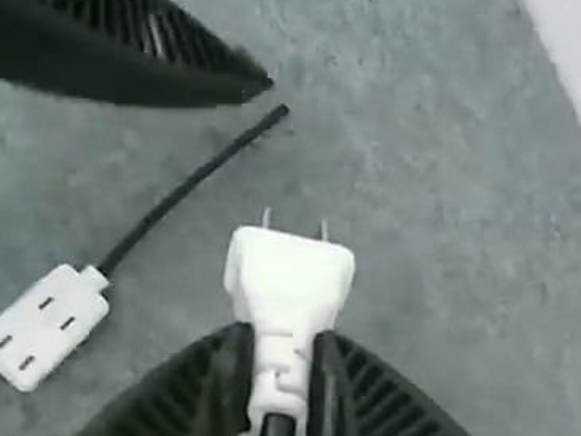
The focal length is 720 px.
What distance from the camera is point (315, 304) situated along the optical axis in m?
0.138

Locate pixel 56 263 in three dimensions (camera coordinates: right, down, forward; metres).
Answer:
(-0.106, 0.021, 0.331)

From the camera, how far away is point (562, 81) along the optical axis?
19.07 inches

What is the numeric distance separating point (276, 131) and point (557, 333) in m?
0.215

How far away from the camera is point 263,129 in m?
0.390

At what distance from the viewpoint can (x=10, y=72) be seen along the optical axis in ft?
0.435

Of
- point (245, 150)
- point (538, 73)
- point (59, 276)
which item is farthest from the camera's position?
point (538, 73)

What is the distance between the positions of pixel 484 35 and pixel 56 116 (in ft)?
0.894

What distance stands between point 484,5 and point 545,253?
0.165 metres

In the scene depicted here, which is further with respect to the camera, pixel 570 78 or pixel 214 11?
pixel 570 78

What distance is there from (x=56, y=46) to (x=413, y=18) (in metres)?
0.345

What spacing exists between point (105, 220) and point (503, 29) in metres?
0.289

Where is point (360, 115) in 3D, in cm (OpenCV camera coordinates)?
(4.0, -5.9, 41.6)

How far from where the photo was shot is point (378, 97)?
0.422 m

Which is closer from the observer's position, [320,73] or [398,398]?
[398,398]

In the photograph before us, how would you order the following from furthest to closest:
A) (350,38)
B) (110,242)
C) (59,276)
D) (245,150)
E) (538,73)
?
(538,73) > (350,38) > (245,150) > (110,242) > (59,276)

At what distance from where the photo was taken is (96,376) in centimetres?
32.8

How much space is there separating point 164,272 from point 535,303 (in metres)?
0.231

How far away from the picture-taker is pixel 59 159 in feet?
1.116

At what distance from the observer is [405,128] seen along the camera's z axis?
42.5 cm

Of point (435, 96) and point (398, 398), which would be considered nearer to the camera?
point (398, 398)

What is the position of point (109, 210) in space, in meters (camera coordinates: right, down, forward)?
(-0.086, -0.003, 0.344)

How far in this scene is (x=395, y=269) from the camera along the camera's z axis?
404 millimetres
